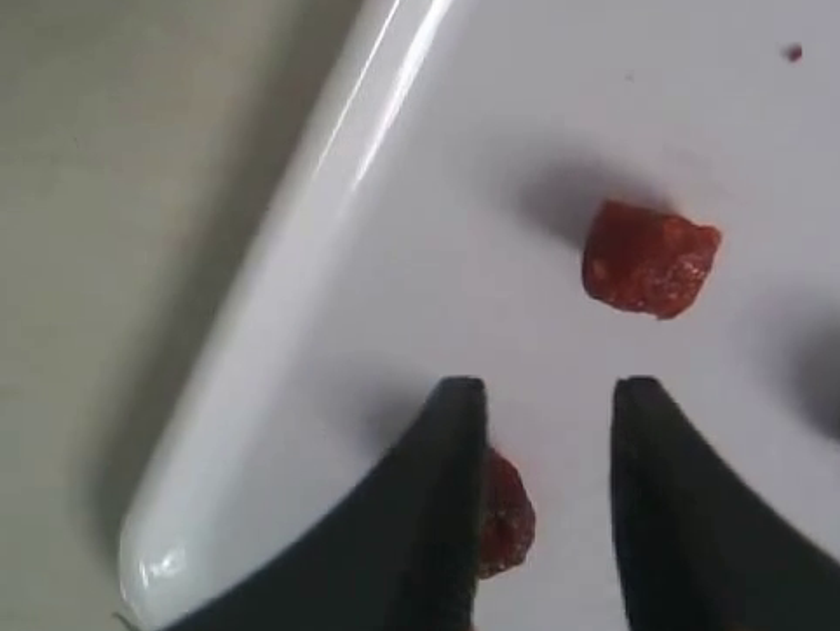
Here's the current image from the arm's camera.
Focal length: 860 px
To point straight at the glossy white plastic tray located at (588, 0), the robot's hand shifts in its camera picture up.
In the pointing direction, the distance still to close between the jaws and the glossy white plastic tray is 91 mm.
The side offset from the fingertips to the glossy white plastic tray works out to 10 mm right.
